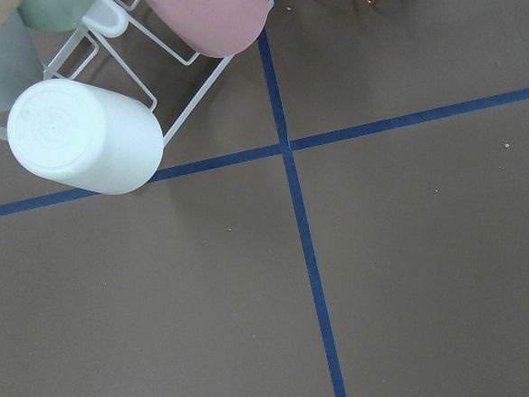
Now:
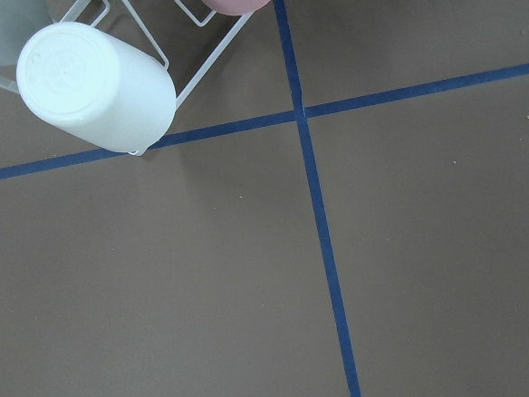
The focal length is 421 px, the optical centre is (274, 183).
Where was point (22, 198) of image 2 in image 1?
[15, 236]
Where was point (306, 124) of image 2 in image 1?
[292, 157]
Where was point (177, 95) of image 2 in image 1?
[164, 134]
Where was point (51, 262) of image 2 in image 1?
[44, 298]
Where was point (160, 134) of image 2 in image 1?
[148, 176]
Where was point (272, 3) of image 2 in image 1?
[255, 42]
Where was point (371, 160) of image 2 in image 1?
[356, 191]
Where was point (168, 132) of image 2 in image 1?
[158, 168]
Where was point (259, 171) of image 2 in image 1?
[247, 204]
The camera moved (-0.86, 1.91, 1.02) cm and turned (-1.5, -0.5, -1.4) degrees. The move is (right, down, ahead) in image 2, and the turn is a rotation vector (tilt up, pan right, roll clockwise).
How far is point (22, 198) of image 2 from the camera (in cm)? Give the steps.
Match in image 1: (15, 236)
Lens distortion: small
Corrected for the turn = (15, 236) rotated by (1.5, 0.5, 1.4) degrees = (20, 218)
Parallax in y = 218 - 198 = 20 px
Pixels from centre = 218 - 183 = 35 px
Depth = (focal length * move down - pixels from centre * move ahead) / parallax = (421 * 1.91 - 35 * 1.02) / 20 = (804.11 - 35.7) / 20 = 768.41 / 20 = 38.4 cm
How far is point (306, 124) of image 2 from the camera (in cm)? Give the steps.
Match in image 1: (292, 157)
Lens distortion: small
Corrected for the turn = (292, 157) rotated by (1.5, 0.5, 1.4) degrees = (296, 146)
Parallax in y = 146 - 124 = 22 px
Pixels from centre = 146 - 183 = -37 px
Depth = (focal length * move down - pixels from centre * move ahead) / parallax = (421 * 1.91 - (-37) * 1.02) / 22 = (804.11 - (-37.74)) / 22 = 841.85 / 22 = 38.3 cm
